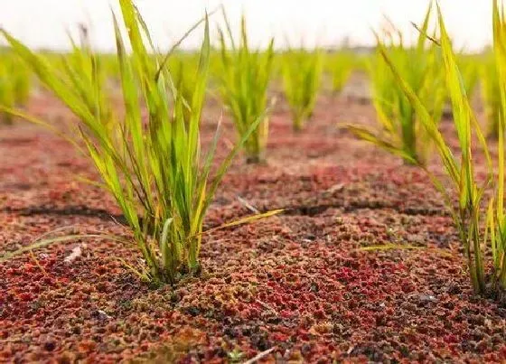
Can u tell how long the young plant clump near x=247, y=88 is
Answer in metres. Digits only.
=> 0.35
